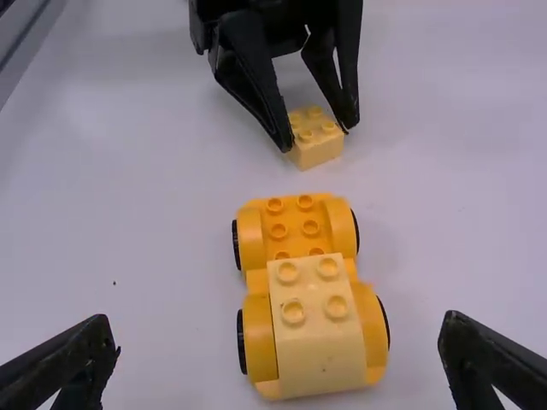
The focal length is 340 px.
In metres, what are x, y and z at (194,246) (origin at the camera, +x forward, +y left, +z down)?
(0.189, 0.045, 0.021)

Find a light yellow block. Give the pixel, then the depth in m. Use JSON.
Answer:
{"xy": [320, 333], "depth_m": 0.120}

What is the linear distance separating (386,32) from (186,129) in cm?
22.9

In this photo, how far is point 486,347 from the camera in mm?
73

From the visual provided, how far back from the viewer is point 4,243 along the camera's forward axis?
194mm

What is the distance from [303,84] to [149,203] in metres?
0.16

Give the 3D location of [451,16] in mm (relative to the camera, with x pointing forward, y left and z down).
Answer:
(350, -187, -203)

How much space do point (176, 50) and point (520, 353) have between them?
34.5 cm

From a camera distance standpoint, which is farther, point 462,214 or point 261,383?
point 462,214

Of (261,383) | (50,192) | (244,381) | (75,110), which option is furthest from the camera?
(75,110)

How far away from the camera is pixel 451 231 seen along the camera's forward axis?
0.19 m

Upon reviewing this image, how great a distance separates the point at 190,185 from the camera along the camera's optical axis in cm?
21.7

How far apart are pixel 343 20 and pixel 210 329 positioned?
18.6 centimetres

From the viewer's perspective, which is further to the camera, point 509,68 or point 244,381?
point 509,68

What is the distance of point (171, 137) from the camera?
246 mm

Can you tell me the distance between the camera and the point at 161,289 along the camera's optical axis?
174 millimetres

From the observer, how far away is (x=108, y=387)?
147mm

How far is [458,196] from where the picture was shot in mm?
205
